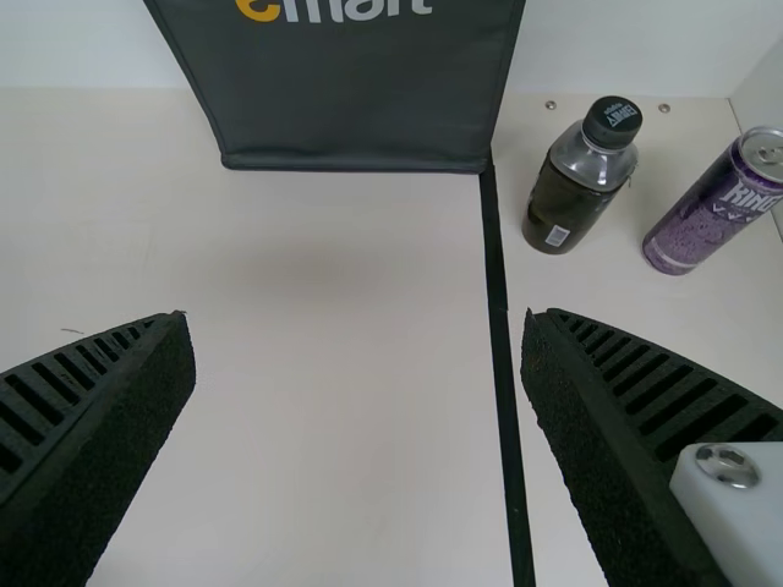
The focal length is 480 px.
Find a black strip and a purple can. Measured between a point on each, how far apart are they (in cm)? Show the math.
Black strip: pixel (500, 344), depth ≈ 45.8 cm
Purple can: pixel (716, 214), depth ≈ 40.1 cm
Gap across the image ≈ 20.5 cm
Depth gap = 45.8 - 40.1 = 5.7 cm
Straight-line distance = sqrt(gap across the image^2 + depth gap^2) = sqrt(20.5^2 + 5.7^2) = 21.3 cm
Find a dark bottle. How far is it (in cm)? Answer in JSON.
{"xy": [581, 184], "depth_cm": 39.4}
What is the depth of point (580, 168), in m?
0.39
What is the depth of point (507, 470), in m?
0.41
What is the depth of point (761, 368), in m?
0.45
